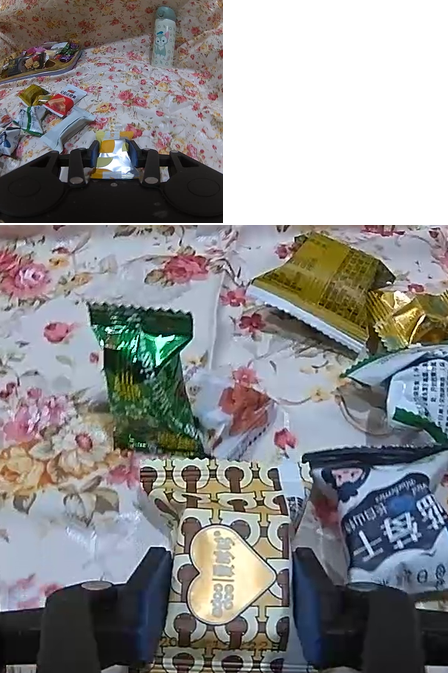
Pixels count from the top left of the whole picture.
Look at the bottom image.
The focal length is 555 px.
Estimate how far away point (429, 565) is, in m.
0.151
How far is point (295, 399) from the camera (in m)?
0.218
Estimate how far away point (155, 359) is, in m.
0.167
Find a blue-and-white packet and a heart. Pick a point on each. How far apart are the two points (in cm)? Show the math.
Blue-and-white packet: pixel (400, 528), depth ≈ 15.5 cm
Heart: pixel (226, 536), depth ≈ 14.7 cm
Difference in the image plane ≈ 5.1 cm
Depth difference = 15.5 - 14.7 = 0.8 cm
Straight-line distance = sqrt(difference in the image plane^2 + depth difference^2) = sqrt(5.1^2 + 0.8^2) = 5.2 cm
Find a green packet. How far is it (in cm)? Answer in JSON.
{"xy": [144, 380], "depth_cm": 17.1}
